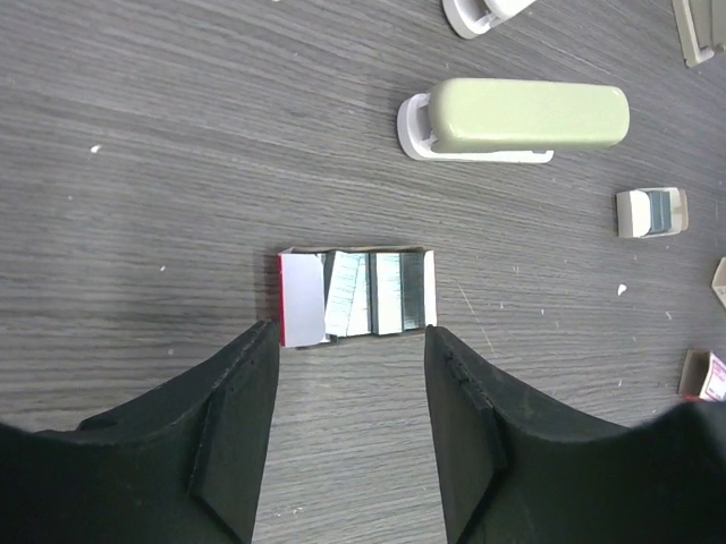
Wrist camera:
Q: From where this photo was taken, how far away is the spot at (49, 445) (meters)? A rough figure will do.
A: The depth is 0.04m.
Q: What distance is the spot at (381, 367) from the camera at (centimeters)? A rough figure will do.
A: 22cm.
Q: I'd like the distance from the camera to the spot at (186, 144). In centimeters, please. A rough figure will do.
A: Its depth is about 18cm.
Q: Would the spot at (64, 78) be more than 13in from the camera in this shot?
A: no
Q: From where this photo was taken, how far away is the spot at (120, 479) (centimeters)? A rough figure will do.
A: The spot at (120, 479) sits about 5cm away.
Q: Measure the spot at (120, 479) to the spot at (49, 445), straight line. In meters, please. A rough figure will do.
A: Around 0.01m, point to point.
